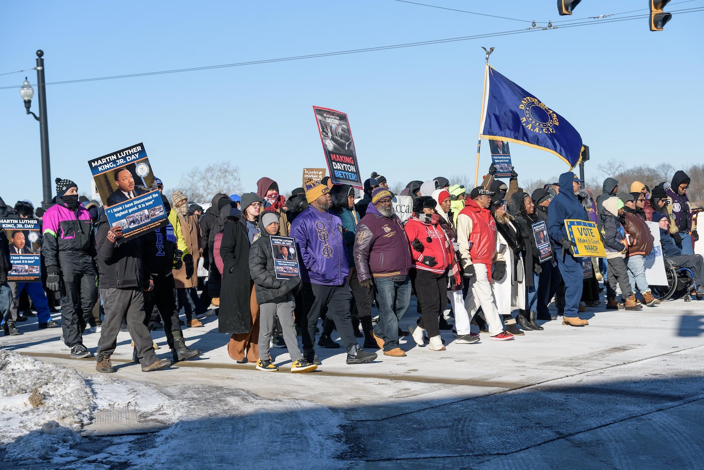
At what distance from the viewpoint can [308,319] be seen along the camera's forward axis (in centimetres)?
891

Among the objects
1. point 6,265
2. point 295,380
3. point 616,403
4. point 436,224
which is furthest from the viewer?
point 6,265

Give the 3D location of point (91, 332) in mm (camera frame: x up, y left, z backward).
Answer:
(-1630, 4355, -12914)

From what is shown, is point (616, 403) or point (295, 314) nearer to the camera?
point (616, 403)

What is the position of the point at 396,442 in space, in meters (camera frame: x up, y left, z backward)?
(-1.45, -0.31, -5.39)

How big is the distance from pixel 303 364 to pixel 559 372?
2711mm

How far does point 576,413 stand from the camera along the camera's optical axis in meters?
6.04

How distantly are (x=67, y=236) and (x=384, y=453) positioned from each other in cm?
651

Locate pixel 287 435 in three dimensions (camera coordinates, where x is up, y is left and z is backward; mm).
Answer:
(-1471, 474, -5672)

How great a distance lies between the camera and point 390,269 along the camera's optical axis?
9.48 metres

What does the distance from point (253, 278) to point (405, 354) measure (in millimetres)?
2285

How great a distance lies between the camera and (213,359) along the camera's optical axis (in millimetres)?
9664

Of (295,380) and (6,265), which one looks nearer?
(295,380)

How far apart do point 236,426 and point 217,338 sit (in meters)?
5.92

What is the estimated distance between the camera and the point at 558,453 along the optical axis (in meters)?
5.00

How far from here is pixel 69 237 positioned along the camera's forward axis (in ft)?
33.2

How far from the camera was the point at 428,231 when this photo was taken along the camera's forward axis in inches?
395

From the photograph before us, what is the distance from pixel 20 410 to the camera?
21.0 ft

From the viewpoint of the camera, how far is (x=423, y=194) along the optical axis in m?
13.0

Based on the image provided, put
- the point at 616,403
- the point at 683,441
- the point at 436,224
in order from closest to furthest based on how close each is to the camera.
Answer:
the point at 683,441
the point at 616,403
the point at 436,224

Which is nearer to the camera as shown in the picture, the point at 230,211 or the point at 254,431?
the point at 254,431

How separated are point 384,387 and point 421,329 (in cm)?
299

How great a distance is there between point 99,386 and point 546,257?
684 centimetres
